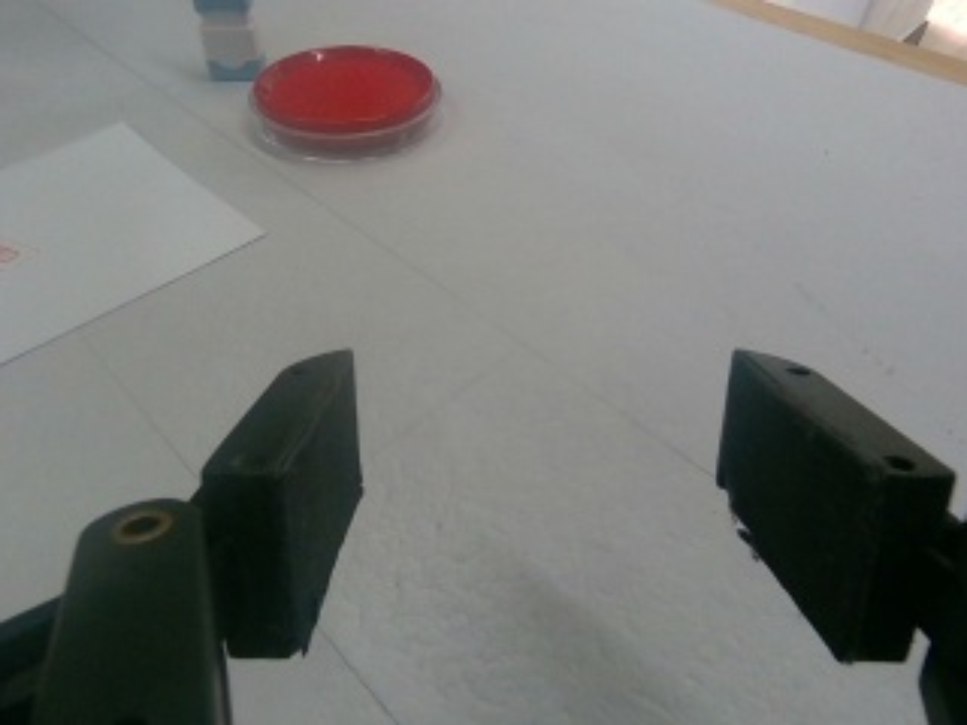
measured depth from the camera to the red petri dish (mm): 276
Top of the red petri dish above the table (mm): 15
